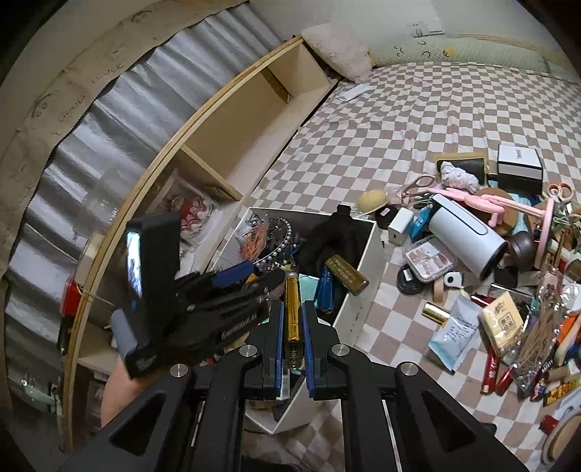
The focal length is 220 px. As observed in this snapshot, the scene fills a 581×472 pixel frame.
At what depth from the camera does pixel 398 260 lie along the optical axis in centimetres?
35.3

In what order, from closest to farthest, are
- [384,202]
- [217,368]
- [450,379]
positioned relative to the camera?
[217,368], [450,379], [384,202]

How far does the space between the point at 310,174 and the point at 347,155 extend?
0.114 metres

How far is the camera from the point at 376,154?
0.496 m

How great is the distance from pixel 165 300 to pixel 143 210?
57.0 cm

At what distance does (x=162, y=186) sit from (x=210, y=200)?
173 millimetres

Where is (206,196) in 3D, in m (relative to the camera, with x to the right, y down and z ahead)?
(-0.271, -0.170, 0.656)

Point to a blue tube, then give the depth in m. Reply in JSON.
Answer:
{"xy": [323, 287], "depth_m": 0.275}

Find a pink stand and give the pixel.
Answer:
(545, 232)

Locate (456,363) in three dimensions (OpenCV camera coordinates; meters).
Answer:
(0.218, 0.151, 0.211)

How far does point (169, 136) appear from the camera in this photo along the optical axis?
69.0 centimetres

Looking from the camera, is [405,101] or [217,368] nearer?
[217,368]

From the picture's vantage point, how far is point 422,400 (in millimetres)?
46

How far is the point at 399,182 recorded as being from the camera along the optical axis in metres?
0.425

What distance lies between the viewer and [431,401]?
0.046 metres

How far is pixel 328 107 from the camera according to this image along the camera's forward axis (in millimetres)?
716

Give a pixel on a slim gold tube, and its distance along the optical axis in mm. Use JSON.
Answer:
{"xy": [292, 320], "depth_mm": 103}

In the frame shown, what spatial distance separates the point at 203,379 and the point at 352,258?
0.246 metres

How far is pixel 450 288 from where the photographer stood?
0.273 m

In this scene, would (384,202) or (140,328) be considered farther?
(384,202)
